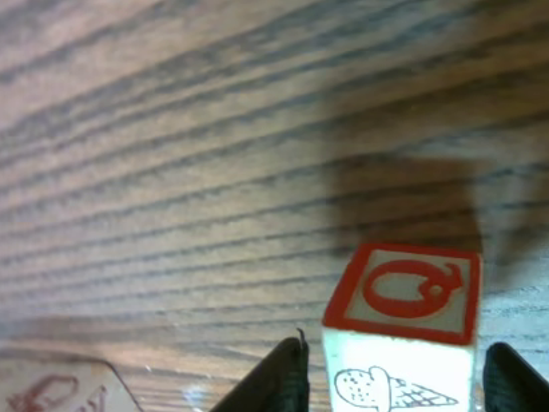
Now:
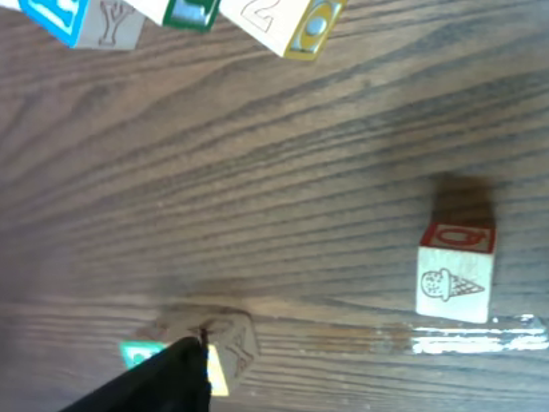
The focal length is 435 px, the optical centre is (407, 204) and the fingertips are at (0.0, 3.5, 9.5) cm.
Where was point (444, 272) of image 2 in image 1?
[376, 371]
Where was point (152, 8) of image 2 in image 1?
out of view
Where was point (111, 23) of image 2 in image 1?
out of view
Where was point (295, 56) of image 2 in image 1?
out of view
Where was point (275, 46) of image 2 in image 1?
out of view
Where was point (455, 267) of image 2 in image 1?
[398, 364]
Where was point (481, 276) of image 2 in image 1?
[451, 380]
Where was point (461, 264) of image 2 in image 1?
[410, 359]
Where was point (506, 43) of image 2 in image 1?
out of view
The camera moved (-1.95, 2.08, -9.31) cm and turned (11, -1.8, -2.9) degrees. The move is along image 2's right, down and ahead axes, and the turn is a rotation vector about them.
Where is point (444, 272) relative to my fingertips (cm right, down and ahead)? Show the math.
Match in image 1: (376, 371)
Lens distortion: small
With the camera's turn undone = (376, 371) rotated by (-11, 1.8, 2.9) degrees = (376, 474)
Parallax in y = 474 - 272 = 202 px
Pixels from centre = 474 - 204 = 270 px
Depth = (focal length * move down - pixels from centre * move ahead) / parallax = (435 * 2.08 - 270 * (-9.31)) / 202 = (904.8 - (-2513.7)) / 202 = 3418.5 / 202 = 16.9 cm
Right of the camera = (x - centre x) * depth / focal length = (444 - 407) * 16.9 / 435 = 1.4 cm
Down from the camera = (y - centre y) * depth / focal length = (272 - 204) * 16.9 / 435 = 2.6 cm
Offset = (right, down, depth) - fingertips = (1.4, 2.6, 16.9) - (0.0, 3.5, 9.5) = (1.4, -0.9, 7.4) cm
Between the fingers? no
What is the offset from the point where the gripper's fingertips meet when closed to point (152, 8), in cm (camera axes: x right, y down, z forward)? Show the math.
Match in image 1: out of view, so can't triangulate
Depth ≈ 16.6 cm
Right of the camera = (x - centre x) * depth / focal length = (152 - 407) * 16.6 / 435 = -9.7 cm
Down from the camera = (y - centre y) * depth / focal length = (8 - 204) * 16.6 / 435 = -7.5 cm
Offset = (right, down, depth) - fingertips = (-9.7, -7.5, 16.6) - (0.0, 3.5, 9.5) = (-9.7, -11.0, 7.1) cm
Between the fingers? no
